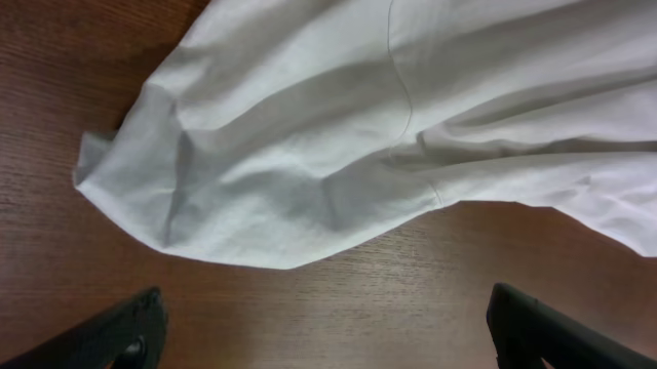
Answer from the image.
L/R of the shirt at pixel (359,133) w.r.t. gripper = right
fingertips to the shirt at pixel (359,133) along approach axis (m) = 0.102
